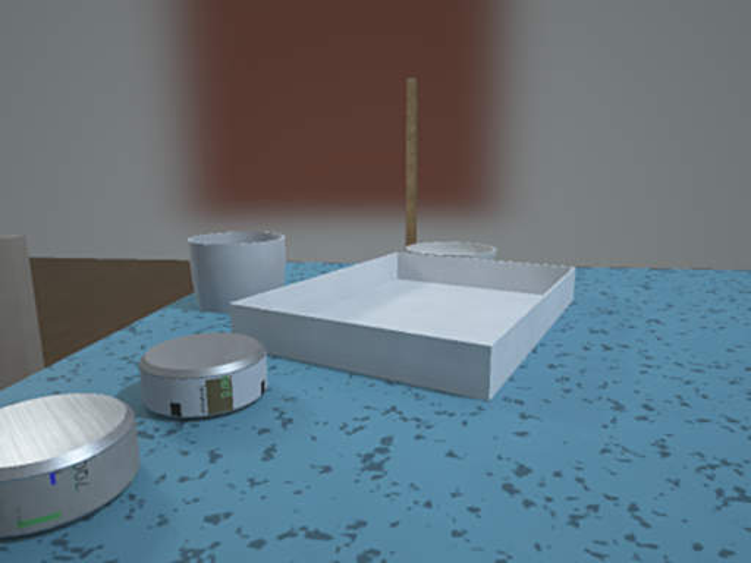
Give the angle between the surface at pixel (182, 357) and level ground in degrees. 0 deg
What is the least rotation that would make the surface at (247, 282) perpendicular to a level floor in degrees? 4 deg
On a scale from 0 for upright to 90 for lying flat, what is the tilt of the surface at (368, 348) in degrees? 0 deg
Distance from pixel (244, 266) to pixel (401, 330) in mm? 252 mm
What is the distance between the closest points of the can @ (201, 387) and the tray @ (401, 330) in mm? 47 mm
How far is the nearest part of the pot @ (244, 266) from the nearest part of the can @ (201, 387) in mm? 176 mm
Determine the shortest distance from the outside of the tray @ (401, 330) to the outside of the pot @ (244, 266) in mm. 52 mm
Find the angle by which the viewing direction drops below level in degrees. 12 deg
